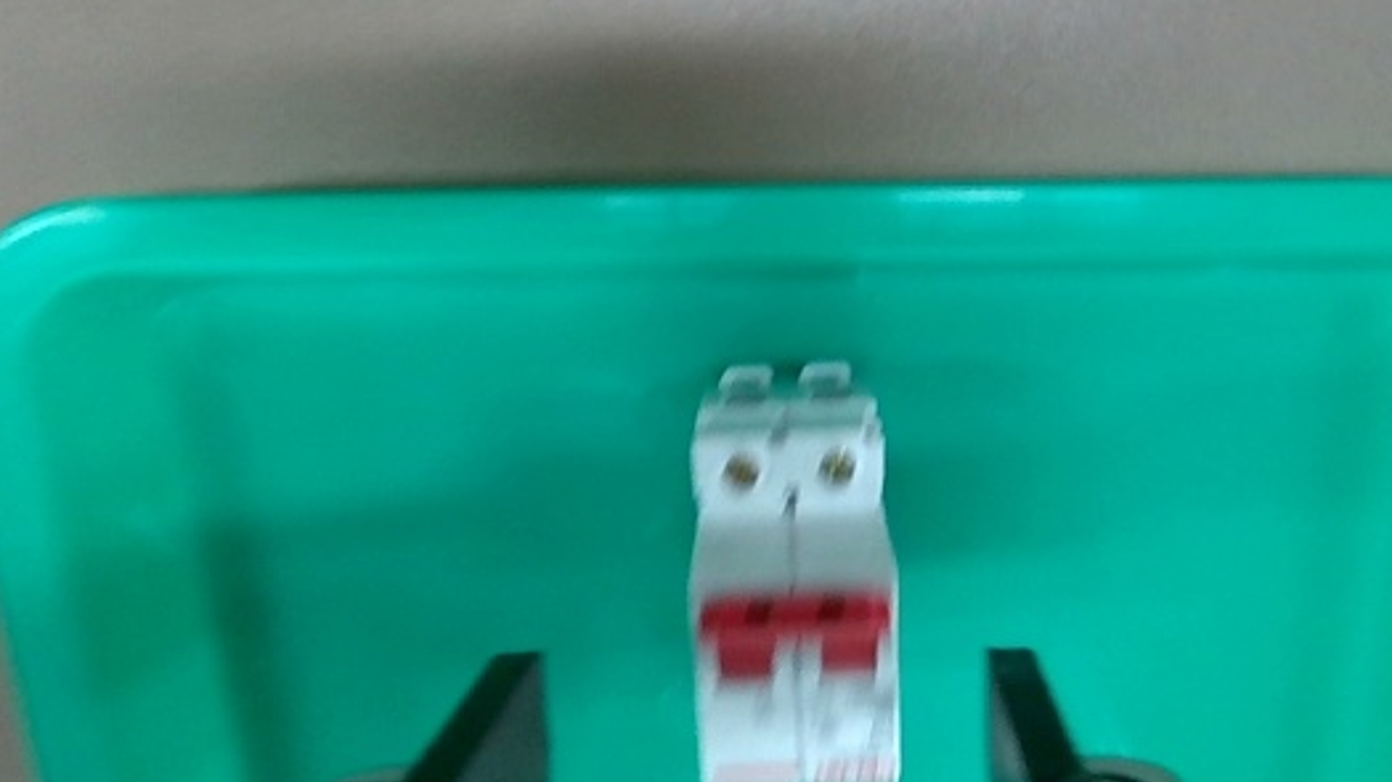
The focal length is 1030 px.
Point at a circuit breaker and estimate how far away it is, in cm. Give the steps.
Position in the image: (796, 584)
Edges: (689, 586), (896, 578)
Size in the image = √((896 − 689)² + (586 − 578)²) = 207 px
True size ≈ 3.5 cm
Distance = focal length × true size / size in the image = 1030 × 3.5 / 207 = 17.4 cm
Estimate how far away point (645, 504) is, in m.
0.238
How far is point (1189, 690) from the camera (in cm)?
25.7
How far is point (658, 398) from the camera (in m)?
0.231
